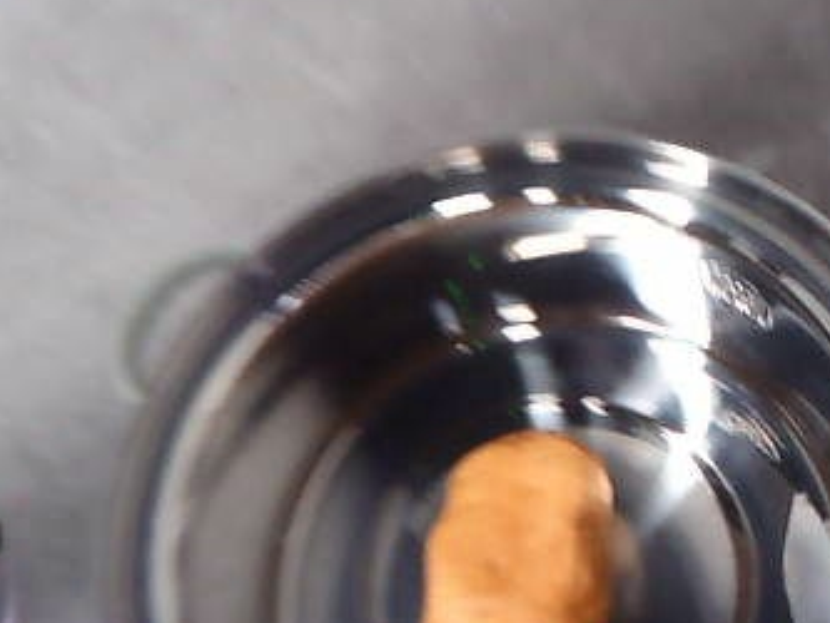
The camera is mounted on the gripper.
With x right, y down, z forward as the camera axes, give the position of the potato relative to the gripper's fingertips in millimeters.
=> (32, 45, 191)
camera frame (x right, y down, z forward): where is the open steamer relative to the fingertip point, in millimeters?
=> (-32, -16, 254)
